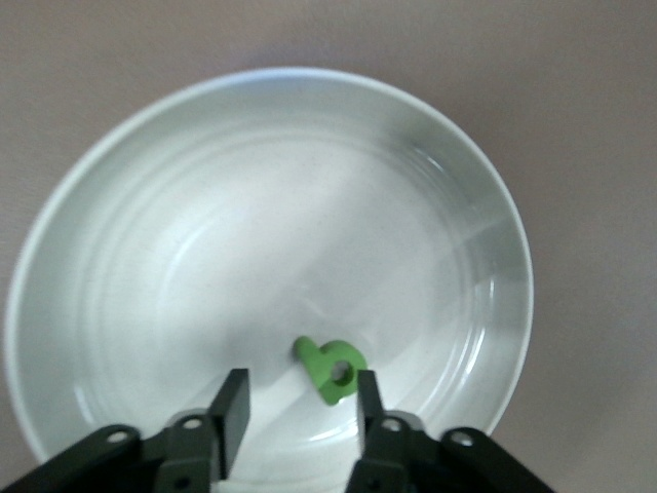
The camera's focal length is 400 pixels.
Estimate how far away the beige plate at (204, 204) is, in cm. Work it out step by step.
Actual size: about 19.0 cm
Edge pixels: (12, 280), (532, 280)
Size in pixels = 532 - 12 = 520 px
Depth = focal length * actual size / size in pixels = 400 * 19.0 / 520 = 14.6 cm
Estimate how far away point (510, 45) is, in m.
0.172
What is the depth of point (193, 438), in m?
0.110
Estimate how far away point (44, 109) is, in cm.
13.6
